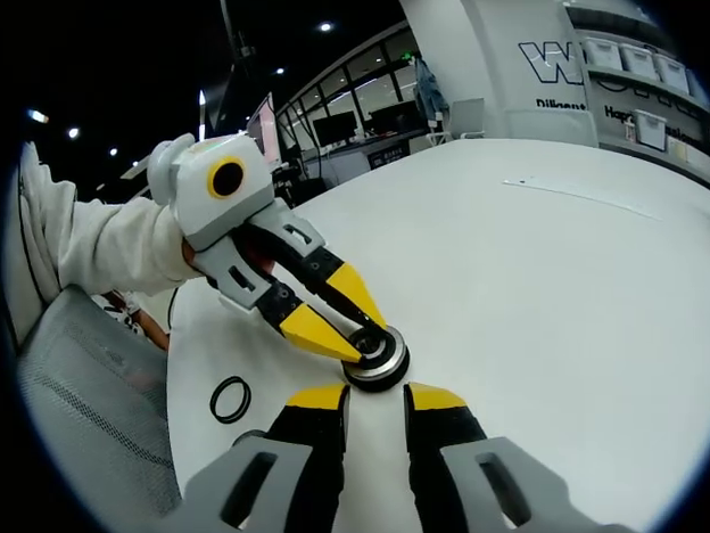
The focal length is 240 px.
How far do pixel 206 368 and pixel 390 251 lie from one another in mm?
241

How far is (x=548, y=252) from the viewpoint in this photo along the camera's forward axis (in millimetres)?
174

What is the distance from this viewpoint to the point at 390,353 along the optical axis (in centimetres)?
13.3

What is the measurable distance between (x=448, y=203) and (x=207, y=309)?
393 mm

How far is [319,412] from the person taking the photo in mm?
75

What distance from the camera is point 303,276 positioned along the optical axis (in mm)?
162

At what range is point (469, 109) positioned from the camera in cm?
169.2

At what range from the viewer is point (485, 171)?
1.386 feet

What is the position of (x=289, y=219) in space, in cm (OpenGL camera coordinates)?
(-4.9, 3.5, -17.4)

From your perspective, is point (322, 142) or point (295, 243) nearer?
point (295, 243)

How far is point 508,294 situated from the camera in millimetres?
157

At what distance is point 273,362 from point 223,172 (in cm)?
14.9

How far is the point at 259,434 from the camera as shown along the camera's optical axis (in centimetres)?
10.6

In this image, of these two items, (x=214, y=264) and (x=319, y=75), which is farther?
(x=319, y=75)

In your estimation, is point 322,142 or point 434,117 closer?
point 434,117

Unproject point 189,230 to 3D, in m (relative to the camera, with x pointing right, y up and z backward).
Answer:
(-0.107, 0.023, -0.128)

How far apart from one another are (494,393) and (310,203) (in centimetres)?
58.9
